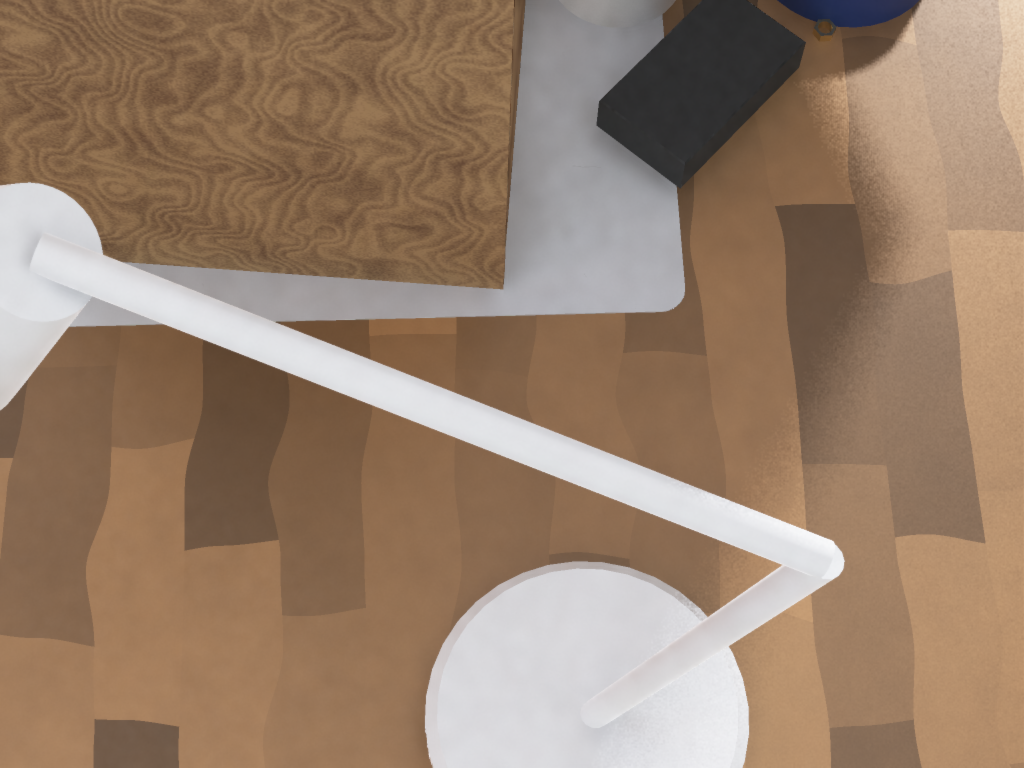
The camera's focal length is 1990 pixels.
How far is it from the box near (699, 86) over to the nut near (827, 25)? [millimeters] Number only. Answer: 86
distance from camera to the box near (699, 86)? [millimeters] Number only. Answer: 930
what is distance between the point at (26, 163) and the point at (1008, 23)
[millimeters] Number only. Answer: 478
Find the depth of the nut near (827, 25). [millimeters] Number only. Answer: 972
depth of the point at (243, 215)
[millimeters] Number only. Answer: 863
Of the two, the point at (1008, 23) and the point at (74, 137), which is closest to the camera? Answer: point at (74, 137)
